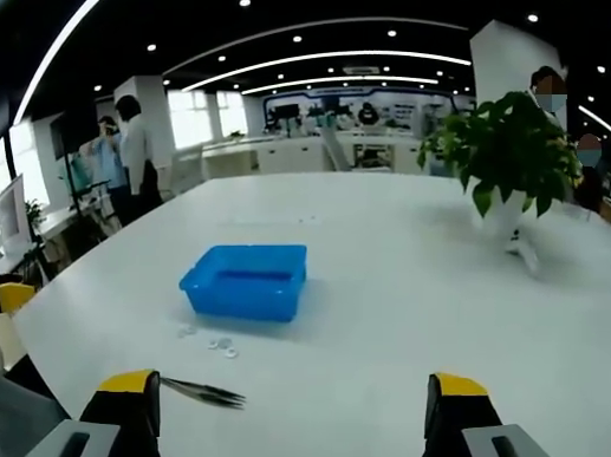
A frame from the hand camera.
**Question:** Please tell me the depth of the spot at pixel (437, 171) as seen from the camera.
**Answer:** 2990 mm.

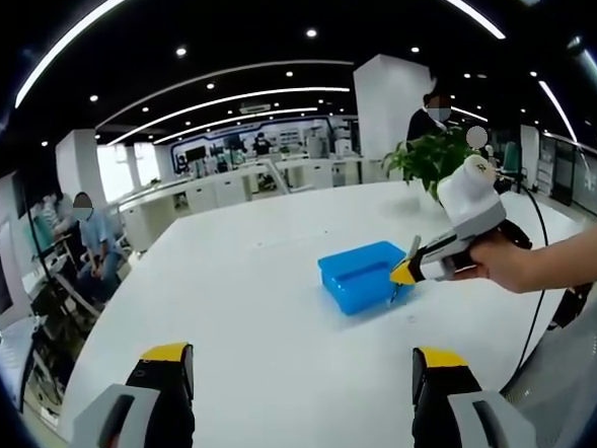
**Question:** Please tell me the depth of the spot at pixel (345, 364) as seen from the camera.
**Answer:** 239 mm.

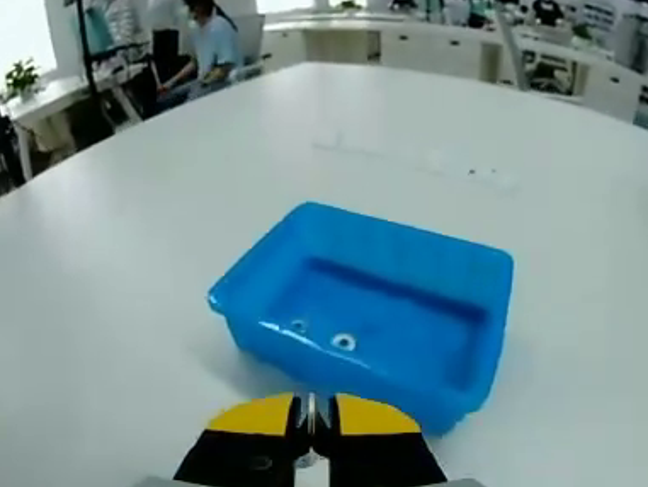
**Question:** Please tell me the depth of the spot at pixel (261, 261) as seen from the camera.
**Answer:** 249 mm.

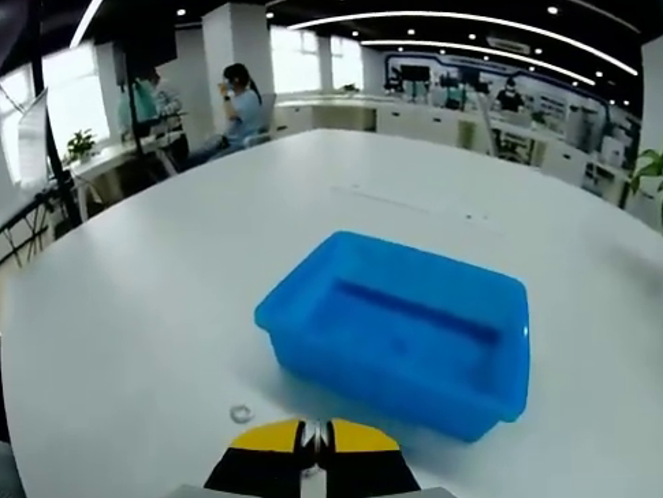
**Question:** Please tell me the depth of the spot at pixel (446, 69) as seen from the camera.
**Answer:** 4617 mm.

